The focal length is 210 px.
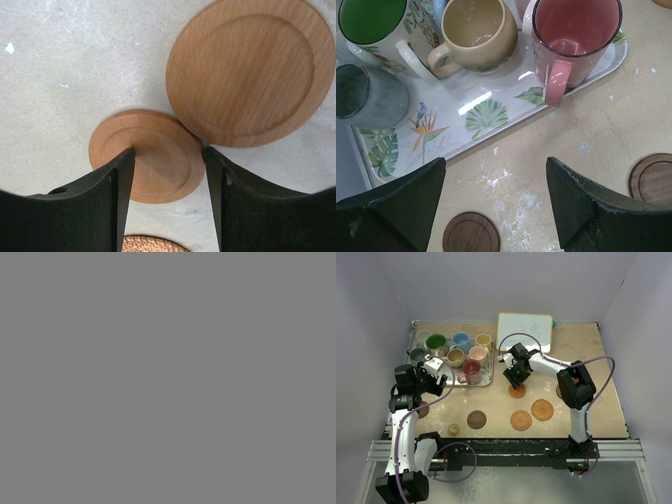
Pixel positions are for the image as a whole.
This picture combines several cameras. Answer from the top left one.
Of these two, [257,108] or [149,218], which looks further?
[149,218]

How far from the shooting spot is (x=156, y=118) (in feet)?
0.452

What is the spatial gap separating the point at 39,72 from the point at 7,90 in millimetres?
33

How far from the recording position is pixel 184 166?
0.154 m

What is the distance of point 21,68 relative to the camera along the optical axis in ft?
0.437

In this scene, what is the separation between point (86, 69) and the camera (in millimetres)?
129

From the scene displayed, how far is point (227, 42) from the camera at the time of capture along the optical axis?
0.350 ft

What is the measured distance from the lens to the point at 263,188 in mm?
75

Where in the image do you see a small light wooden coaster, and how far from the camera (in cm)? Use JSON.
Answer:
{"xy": [147, 162], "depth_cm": 15.8}

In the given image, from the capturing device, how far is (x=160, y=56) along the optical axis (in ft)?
0.391

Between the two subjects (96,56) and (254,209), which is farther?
(96,56)

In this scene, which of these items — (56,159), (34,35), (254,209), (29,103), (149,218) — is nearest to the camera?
(254,209)

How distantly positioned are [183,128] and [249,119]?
0.042 m

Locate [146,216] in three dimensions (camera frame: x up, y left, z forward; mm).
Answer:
(-87, 25, 204)

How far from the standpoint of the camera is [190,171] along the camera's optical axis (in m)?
0.155

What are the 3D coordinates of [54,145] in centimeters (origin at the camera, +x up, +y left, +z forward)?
(-1.4, 9.6, 16.7)

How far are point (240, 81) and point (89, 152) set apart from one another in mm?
123

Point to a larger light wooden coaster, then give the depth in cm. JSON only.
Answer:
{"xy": [244, 71], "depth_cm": 11.3}

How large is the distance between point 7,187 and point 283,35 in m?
0.267
